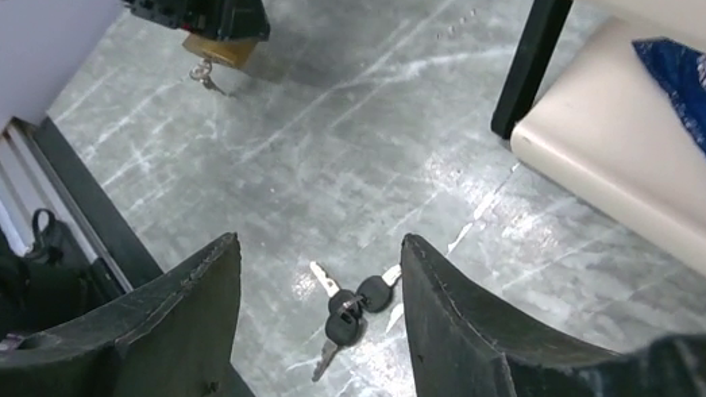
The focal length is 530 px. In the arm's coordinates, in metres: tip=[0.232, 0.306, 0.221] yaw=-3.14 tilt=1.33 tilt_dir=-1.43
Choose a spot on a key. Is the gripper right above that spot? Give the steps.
Key: pixel (343, 330)
Where the gripper would land: (499, 335)
Error right in the picture: about -0.101 m
Error up in the picture: about 0.008 m
Picture right, in the arm's axes = (cos(yaw), sin(yaw)) = (cos(-3.14), sin(-3.14)) = (-1.000, -0.002)
Picture up, in the arm's axes = (-sin(yaw), cos(yaw)) = (0.002, -1.000)
Move = error right * picture right + error up * picture up = -0.101 * (-1.000, -0.002) + 0.008 * (0.002, -1.000) = (0.101, -0.008) m
Target = tip + move = (0.232, 0.306) + (0.101, -0.008) = (0.333, 0.298) m
Length of the move = sqrt(0.101^2 + (-0.008)^2) = 0.101 m
Lined up (within 0.02 m)? 0.101 >= 0.02, so no
